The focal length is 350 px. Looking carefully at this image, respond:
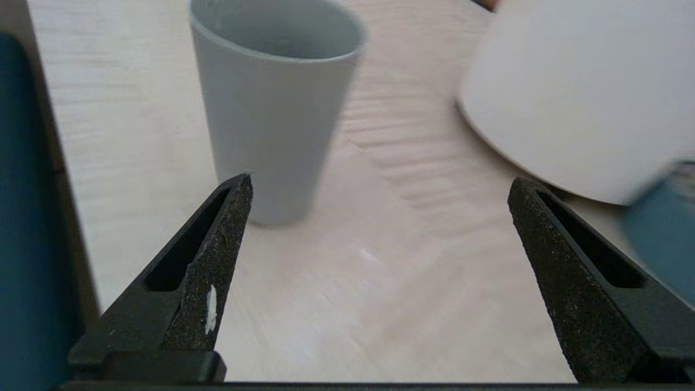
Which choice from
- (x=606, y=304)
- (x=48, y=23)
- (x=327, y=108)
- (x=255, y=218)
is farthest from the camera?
(x=48, y=23)

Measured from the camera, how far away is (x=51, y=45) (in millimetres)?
320

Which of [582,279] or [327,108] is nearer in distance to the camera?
[582,279]

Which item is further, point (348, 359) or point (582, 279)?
point (348, 359)

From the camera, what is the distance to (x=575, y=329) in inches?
3.52

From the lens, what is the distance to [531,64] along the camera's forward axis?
27.8 cm

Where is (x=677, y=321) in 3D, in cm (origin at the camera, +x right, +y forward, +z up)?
(6.6, 7.1, -2.5)

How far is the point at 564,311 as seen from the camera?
0.312 feet

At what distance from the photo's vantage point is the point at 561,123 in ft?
0.900

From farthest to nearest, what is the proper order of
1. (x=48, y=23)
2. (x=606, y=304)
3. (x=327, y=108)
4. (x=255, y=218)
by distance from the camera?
1. (x=48, y=23)
2. (x=255, y=218)
3. (x=327, y=108)
4. (x=606, y=304)

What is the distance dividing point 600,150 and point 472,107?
0.119 m

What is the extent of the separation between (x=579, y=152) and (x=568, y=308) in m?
0.231

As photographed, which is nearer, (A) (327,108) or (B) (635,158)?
(A) (327,108)

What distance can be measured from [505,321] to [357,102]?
0.248 metres

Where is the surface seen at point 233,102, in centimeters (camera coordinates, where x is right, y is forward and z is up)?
(-5.4, 16.6, 4.5)

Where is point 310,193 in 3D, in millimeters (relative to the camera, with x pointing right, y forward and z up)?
(-24, 226, 3)

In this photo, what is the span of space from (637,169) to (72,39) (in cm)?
50.6

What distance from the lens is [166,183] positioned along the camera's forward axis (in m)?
0.236

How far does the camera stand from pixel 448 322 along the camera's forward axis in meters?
0.211

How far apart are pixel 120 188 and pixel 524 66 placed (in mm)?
310

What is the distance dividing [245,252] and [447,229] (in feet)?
0.479

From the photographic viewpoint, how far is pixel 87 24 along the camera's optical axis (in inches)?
14.24

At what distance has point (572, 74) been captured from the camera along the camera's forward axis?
256 mm
